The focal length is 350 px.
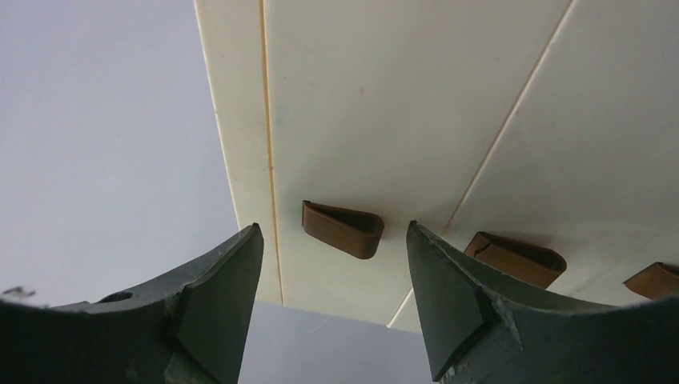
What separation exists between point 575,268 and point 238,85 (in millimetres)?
159

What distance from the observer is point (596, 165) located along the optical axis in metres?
0.11

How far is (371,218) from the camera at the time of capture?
146 millimetres

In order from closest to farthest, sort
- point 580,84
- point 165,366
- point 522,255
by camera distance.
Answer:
point 165,366 < point 580,84 < point 522,255

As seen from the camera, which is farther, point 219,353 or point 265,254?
point 265,254

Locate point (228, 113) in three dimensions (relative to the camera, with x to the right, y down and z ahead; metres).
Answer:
(-0.037, -0.027, 0.117)

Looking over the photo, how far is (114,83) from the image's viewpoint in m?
0.44

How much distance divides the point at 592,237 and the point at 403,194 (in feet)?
0.25

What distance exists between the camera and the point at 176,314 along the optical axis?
70 mm

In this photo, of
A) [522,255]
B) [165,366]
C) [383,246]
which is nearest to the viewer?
[165,366]

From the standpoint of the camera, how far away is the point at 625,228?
0.421 ft

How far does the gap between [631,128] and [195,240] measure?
0.45 m

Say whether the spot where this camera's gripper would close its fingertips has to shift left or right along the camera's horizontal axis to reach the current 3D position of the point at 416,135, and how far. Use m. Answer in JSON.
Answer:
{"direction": "right", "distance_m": 0.027}

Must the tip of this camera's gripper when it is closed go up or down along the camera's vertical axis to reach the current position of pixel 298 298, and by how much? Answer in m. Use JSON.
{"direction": "down", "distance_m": 0.053}

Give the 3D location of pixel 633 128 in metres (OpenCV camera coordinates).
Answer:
(0.085, -0.019, 0.099)

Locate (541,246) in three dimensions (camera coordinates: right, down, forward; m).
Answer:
(0.084, 0.022, 0.142)

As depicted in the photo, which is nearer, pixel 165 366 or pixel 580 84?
pixel 165 366

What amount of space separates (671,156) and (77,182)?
569 mm

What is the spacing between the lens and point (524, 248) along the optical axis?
14.0 centimetres

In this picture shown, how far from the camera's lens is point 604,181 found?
11.4cm

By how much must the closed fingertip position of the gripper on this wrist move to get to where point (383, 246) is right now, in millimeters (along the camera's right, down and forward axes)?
(23, 9, 15)

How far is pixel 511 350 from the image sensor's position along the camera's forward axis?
61mm

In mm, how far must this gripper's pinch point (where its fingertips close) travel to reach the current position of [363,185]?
28

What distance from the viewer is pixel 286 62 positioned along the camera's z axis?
10.0cm

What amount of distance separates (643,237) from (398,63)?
0.390 ft

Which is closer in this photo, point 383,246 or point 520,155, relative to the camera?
point 520,155

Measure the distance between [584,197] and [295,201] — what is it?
0.354 ft
